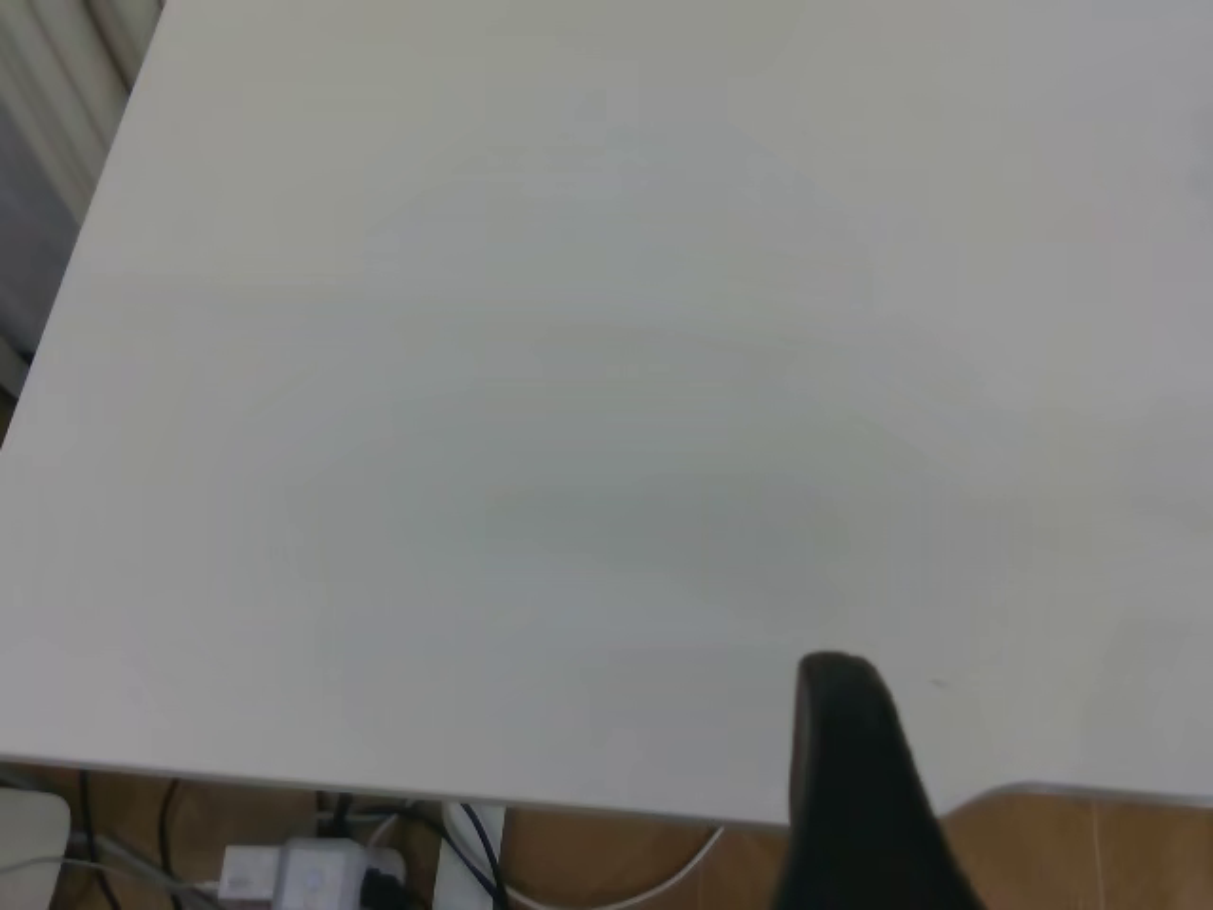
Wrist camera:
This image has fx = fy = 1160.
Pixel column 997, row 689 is 0.0 inches above the table.
